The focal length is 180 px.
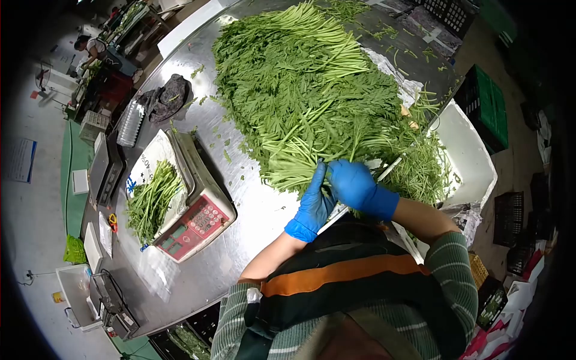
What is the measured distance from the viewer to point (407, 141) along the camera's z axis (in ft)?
1.35

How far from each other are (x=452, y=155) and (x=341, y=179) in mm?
880

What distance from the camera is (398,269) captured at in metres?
0.18

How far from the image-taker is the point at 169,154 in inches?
18.54

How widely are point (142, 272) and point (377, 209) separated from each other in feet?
3.10

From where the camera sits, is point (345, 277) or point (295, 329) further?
point (345, 277)

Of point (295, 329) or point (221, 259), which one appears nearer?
point (295, 329)

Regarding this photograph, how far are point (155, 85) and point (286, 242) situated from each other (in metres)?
0.96

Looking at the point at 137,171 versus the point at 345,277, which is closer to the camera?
the point at 345,277

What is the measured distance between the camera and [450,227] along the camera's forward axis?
219mm

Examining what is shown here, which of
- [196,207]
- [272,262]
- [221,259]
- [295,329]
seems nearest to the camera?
[295,329]

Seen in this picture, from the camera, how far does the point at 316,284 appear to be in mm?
212

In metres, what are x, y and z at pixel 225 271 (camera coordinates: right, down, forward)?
(-0.177, 0.274, 0.504)

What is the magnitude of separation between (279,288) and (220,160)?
1.420 feet

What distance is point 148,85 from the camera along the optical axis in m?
0.71

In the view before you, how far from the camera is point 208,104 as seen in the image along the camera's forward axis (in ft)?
1.91

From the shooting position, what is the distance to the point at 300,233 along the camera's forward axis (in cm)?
33.9

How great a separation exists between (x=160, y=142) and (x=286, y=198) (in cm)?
42.5

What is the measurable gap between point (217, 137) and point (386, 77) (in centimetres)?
51.3

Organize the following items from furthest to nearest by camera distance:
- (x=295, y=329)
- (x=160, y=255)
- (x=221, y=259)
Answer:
(x=160, y=255) → (x=221, y=259) → (x=295, y=329)

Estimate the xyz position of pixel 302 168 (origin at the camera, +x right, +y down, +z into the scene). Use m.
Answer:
(0.038, -0.028, 0.351)

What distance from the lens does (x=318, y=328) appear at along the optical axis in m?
0.16

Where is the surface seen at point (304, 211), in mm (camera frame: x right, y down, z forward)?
(41, 53, 342)
